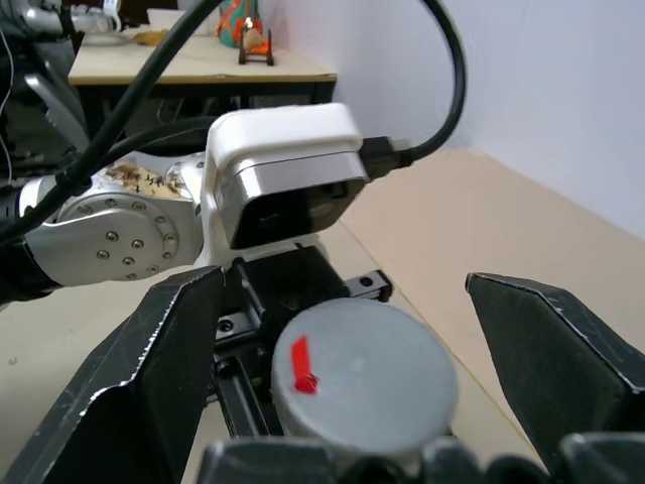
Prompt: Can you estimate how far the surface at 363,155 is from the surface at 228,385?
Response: 9.1 centimetres

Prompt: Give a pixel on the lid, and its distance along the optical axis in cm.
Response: 363,375, 10.4 centimetres

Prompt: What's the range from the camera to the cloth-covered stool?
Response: I can't find the cloth-covered stool in this picture.

